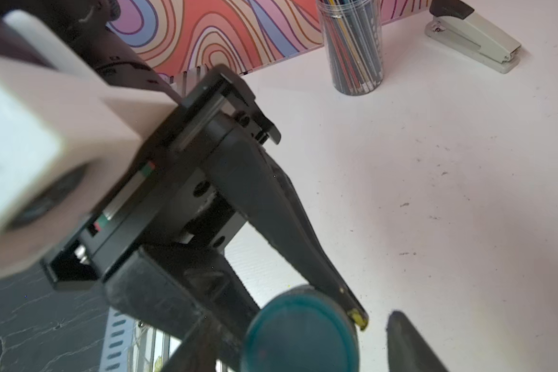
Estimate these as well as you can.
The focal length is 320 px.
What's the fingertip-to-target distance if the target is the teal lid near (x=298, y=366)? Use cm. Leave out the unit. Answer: 0.9
